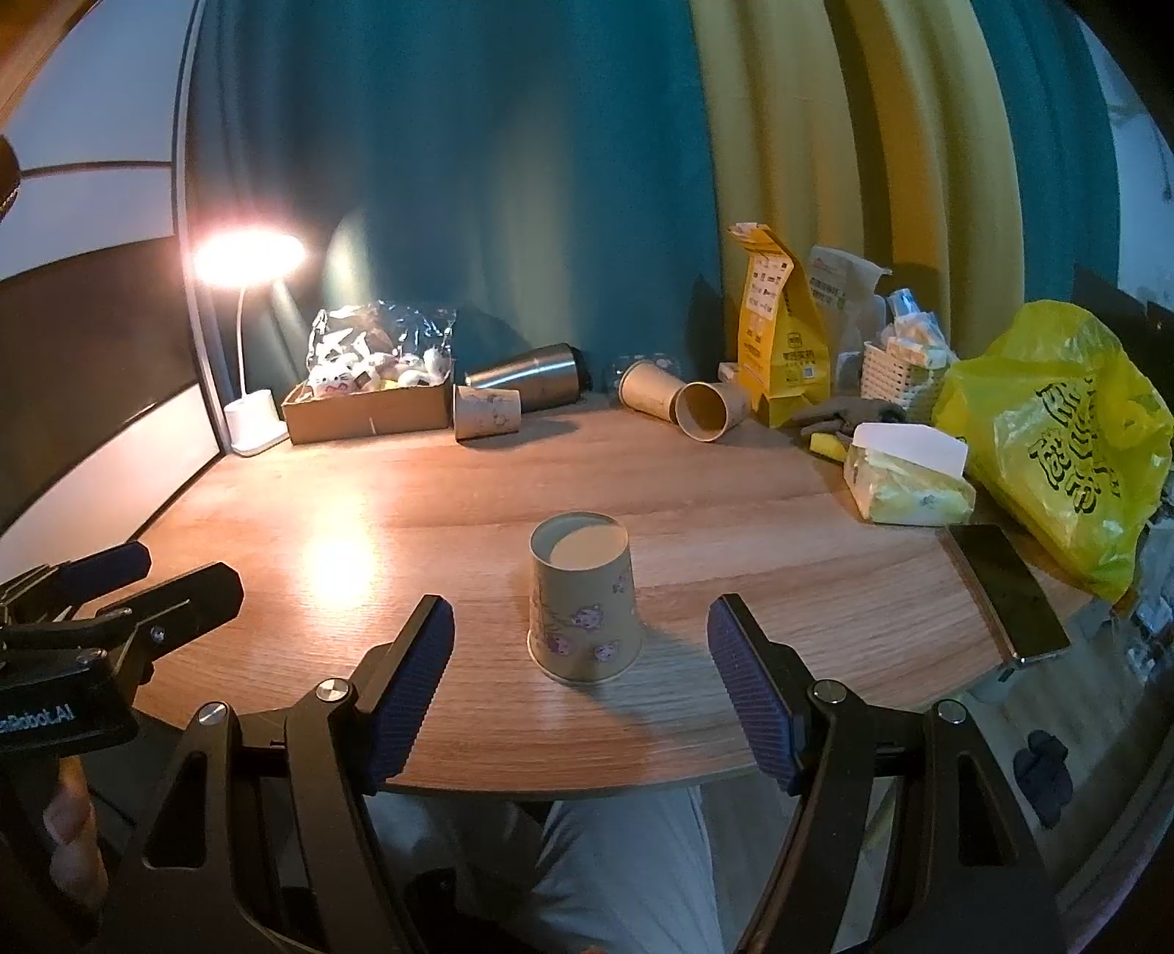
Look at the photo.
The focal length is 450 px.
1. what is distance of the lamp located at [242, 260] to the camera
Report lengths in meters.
0.473 m.
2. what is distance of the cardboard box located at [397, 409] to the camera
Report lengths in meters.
0.587 m.
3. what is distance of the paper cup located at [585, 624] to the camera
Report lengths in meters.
0.232 m.
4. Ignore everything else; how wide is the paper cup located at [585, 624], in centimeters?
5.6 cm.
